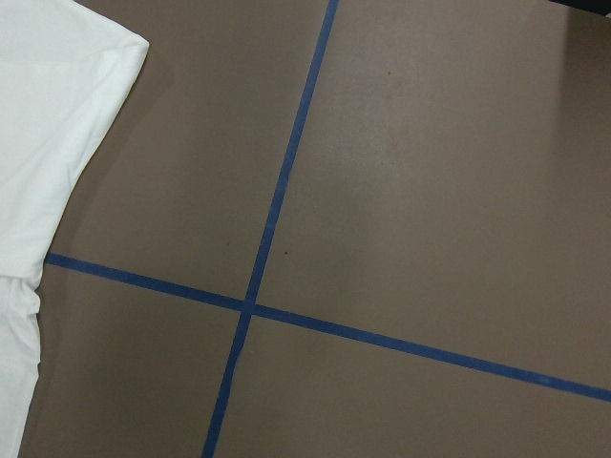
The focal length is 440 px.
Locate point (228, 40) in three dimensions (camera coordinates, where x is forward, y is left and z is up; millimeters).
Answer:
(449, 79, 190)

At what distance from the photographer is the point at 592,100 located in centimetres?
46.5

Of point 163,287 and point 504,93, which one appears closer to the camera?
point 163,287

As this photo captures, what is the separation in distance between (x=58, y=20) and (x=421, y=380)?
0.49 m

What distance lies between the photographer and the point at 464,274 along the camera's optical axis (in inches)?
16.45

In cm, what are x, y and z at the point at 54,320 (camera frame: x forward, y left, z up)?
(38.4, 21.9, -8.1)

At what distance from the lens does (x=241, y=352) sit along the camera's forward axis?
38.9 centimetres

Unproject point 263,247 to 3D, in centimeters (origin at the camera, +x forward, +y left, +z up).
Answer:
(40.9, 4.0, -1.9)

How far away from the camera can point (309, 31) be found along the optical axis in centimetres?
45.8

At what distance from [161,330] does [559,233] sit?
0.39 m

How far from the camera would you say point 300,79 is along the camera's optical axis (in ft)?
1.46

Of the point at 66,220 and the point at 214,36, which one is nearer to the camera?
the point at 66,220

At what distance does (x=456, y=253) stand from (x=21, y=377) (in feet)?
1.31

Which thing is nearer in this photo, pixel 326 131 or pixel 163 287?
pixel 163 287

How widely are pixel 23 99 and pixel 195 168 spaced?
178 mm

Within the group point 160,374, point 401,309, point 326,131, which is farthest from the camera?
point 326,131

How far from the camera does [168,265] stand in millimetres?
400

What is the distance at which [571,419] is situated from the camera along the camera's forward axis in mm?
398

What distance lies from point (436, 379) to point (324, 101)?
285 mm

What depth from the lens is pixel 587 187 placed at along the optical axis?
444 millimetres

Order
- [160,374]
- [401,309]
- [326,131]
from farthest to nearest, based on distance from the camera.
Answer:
[326,131], [401,309], [160,374]

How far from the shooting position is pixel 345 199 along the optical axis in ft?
1.39

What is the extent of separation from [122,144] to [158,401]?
237 millimetres
